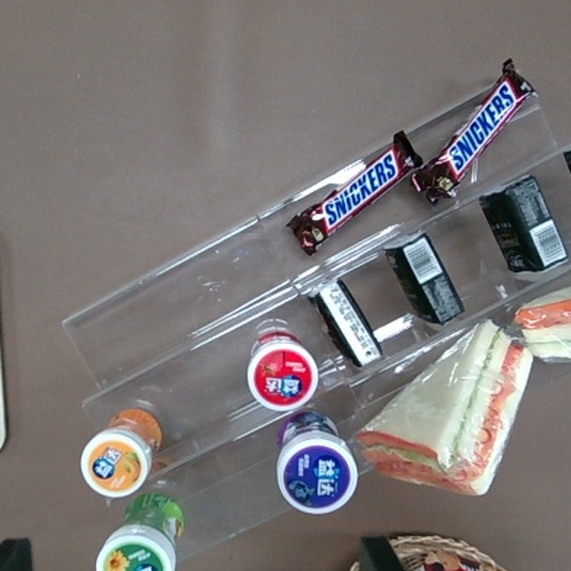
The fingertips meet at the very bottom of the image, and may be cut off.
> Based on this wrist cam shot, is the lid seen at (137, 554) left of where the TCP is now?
yes
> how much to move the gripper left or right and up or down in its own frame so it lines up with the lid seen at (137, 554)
62 mm left; 123 mm down
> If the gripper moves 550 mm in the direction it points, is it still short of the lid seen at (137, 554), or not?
no
